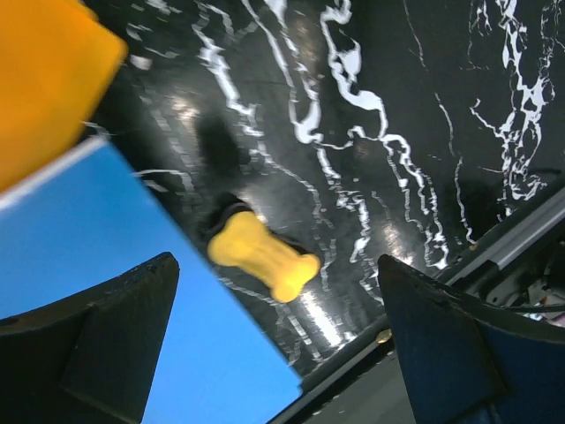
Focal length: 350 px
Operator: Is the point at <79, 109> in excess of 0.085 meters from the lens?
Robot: Yes.
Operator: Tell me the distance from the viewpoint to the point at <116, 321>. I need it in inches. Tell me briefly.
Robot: The camera is separated from the point at <116, 321> by 3.7 inches.
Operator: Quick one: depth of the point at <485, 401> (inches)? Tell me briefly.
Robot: From the viewpoint of this photo, the point at <485, 401> is 2.8 inches away.
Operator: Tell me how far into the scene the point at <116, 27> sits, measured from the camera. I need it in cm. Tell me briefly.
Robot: The point at <116, 27> lies at roughly 16.6 centimeters from the camera.
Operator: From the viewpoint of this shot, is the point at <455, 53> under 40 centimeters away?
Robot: Yes.
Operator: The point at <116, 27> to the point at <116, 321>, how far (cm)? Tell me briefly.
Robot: The distance from the point at <116, 27> to the point at <116, 321> is 14.6 centimeters.
